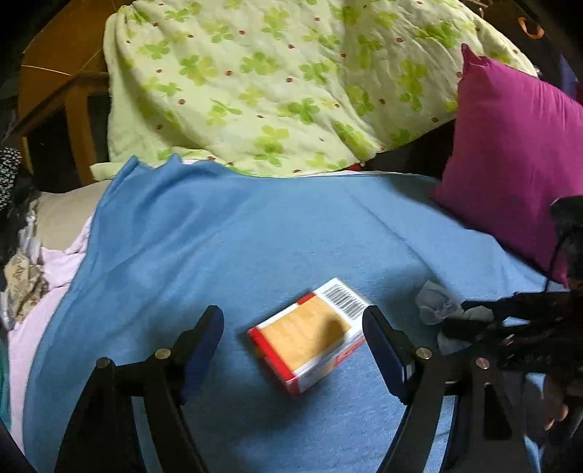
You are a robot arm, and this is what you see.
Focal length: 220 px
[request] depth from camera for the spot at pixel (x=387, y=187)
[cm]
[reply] 46 cm
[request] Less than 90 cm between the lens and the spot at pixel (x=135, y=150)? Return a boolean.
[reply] True
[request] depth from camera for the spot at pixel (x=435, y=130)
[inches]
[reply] 18 in
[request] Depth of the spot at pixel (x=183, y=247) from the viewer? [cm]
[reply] 28 cm
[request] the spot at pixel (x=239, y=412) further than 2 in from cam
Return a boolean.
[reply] True
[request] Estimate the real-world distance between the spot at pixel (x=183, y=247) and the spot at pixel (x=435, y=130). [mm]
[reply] 673 mm
